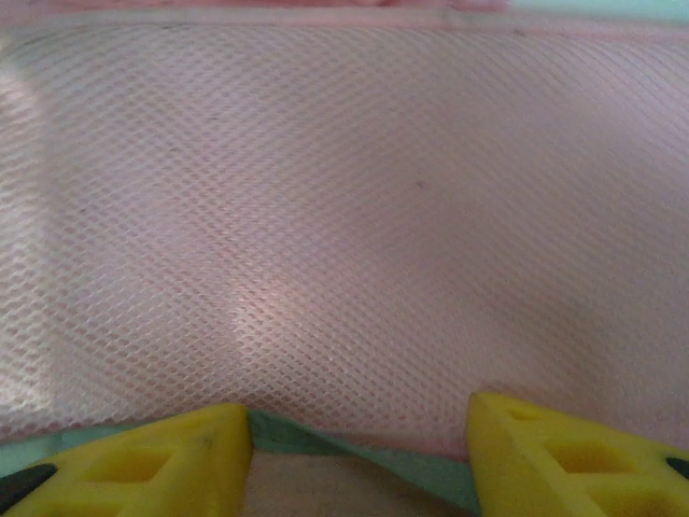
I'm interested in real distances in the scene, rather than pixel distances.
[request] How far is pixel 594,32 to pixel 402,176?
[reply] 2.1 inches.
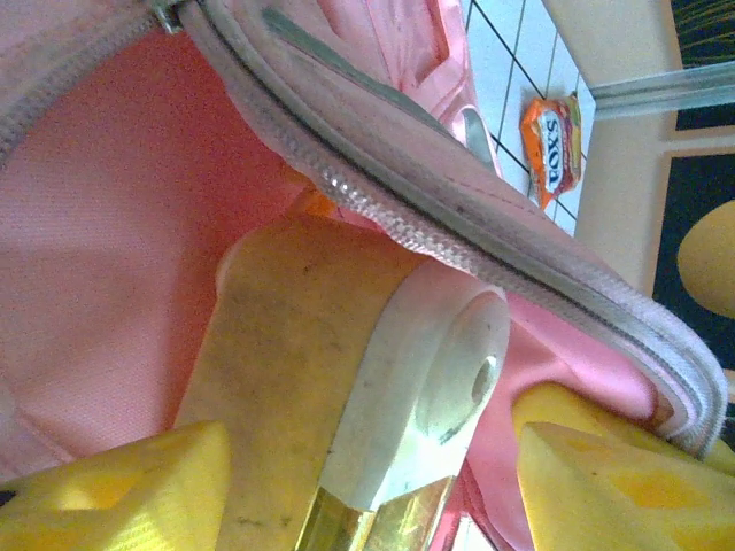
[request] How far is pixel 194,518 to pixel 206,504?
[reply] 0.2 inches.
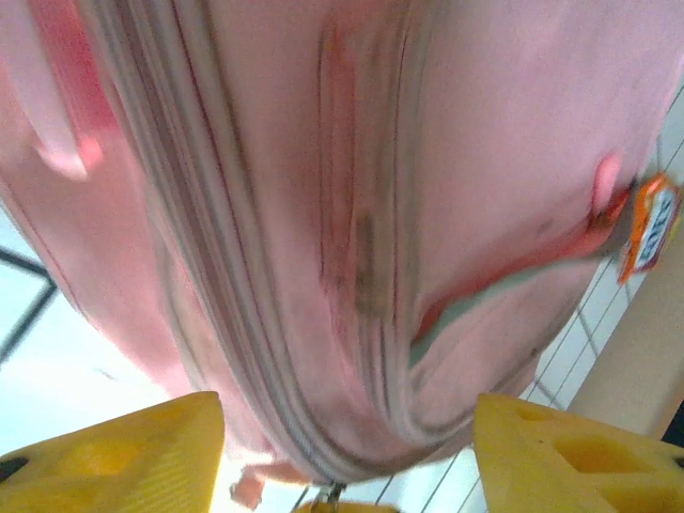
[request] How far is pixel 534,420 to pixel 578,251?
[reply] 6.1 inches.
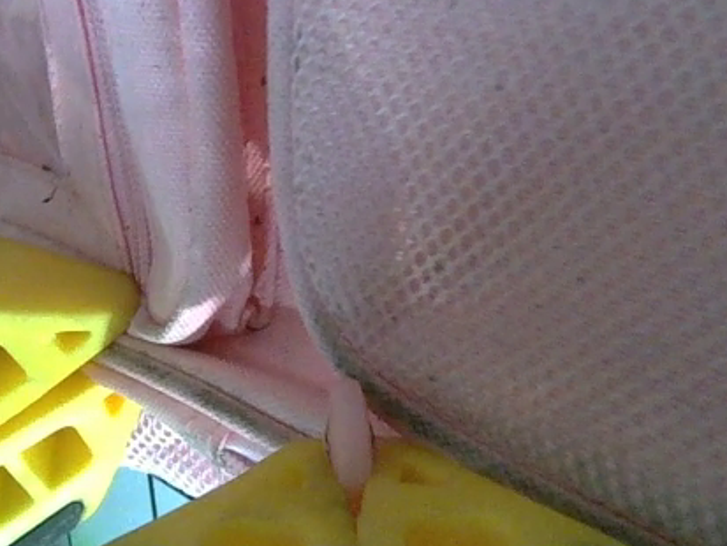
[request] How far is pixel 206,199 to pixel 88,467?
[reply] 2.6 inches.
